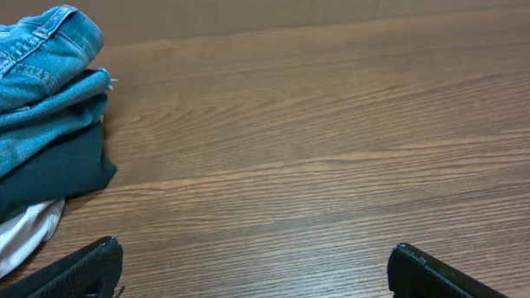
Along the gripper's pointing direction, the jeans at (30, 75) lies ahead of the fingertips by 17.3 centimetres.
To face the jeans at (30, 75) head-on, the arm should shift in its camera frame up.
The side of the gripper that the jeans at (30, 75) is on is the left.
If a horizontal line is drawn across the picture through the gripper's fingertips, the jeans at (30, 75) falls above it.
